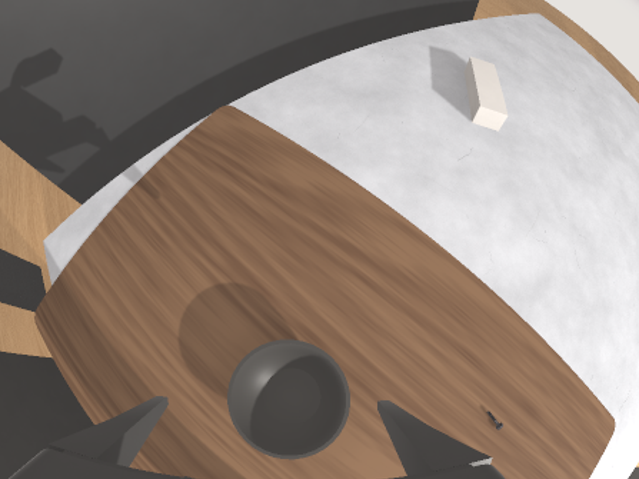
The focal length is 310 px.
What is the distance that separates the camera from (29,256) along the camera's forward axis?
1188 millimetres

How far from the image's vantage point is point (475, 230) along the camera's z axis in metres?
0.290

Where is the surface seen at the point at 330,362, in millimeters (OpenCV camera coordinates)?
(9, 88, 212)

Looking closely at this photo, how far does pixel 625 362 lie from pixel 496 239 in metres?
0.243

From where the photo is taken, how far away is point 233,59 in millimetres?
497

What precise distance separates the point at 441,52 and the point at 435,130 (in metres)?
0.189

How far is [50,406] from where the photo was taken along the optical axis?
402 millimetres

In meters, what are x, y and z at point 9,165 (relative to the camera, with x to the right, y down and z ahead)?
(-2.337, -0.681, 1.499)

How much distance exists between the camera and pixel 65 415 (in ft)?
1.397

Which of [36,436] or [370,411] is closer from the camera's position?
[370,411]

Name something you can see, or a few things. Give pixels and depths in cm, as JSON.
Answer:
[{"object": "block", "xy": [485, 95], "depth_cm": 32.7}, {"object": "bowl", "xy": [289, 399], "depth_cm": 22.9}]

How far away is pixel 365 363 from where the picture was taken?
9.57 inches

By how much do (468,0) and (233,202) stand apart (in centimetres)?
91.3

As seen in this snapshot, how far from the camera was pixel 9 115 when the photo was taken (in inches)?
10.74

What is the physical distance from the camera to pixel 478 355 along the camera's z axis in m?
0.242

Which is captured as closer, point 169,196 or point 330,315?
point 330,315

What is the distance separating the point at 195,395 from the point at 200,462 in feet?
0.208
